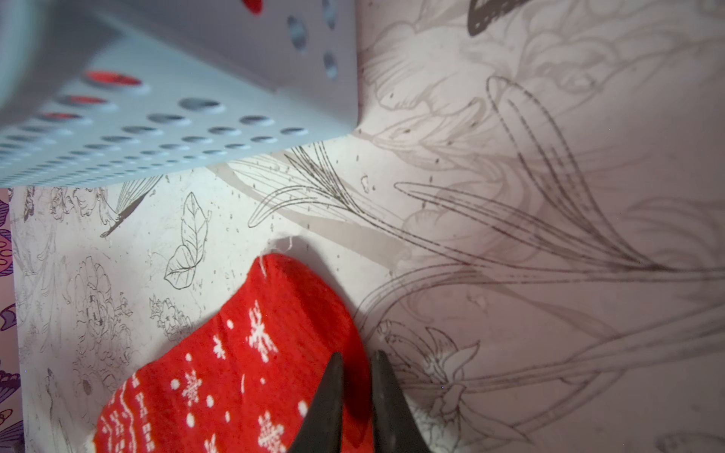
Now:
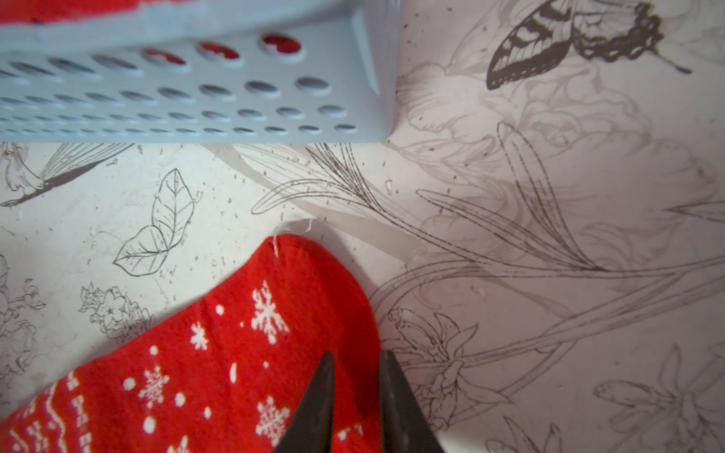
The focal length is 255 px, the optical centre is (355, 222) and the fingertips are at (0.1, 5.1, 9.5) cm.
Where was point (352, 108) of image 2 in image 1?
[277, 114]
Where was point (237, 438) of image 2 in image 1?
[246, 446]
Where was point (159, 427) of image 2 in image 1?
[197, 423]
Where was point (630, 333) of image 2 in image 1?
[720, 364]
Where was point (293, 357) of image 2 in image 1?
[284, 376]
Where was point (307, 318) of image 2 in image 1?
[291, 339]
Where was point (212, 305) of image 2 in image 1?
[224, 320]
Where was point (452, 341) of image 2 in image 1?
[449, 360]
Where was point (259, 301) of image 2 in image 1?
[253, 320]
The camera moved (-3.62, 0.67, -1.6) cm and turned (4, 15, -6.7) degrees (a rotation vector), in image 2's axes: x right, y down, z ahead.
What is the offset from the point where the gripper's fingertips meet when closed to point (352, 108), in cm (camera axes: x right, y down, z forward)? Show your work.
Same point in image 1: (277, 114)
Lens distortion: small
Corrected for the turn = (277, 114) rotated by (-4, -15, 6.7) degrees = (214, 110)
Shift in x = 214 - 352 = -138 px
Pixels from centre = 214 - 355 = -141 px
Depth = (focal length · move right - pixels from centre · move ahead) / shift = (255 · (-3.62) - (-141) · (-1.6)) / (-138) = (-923.1 - 225.6) / (-138) = -1148.7 / (-138) = 8.3 cm
Right of the camera ≈ -0.1 cm
Down from the camera ≈ -3.5 cm
Offset = (right, down, depth) - fingertips = (-0.1, -3.5, 8.3) - (0.1, 5.1, 9.5) = (-0.2, -8.6, -1.2) cm
Between the fingers? no
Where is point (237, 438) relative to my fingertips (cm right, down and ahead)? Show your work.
Same point in image 1: (246, 446)
Lens distortion: small
Corrected for the turn = (246, 446) rotated by (-4, -15, 6.7) degrees = (105, 506)
Shift in x = 105 - 237 = -132 px
Pixels from centre = 105 - 355 = -250 px
Depth = (focal length · move right - pixels from centre · move ahead) / shift = (255 · (-3.62) - (-250) · (-1.6)) / (-132) = (-923.1 - 400) / (-132) = -1323.1 / (-132) = 10.0 cm
Right of the camera ≈ -4.7 cm
Down from the camera ≈ 7.9 cm
Offset = (right, down, depth) - fingertips = (-4.7, 7.9, 10.0) - (0.1, 5.1, 9.5) = (-4.8, 2.8, 0.5) cm
Between the fingers? no
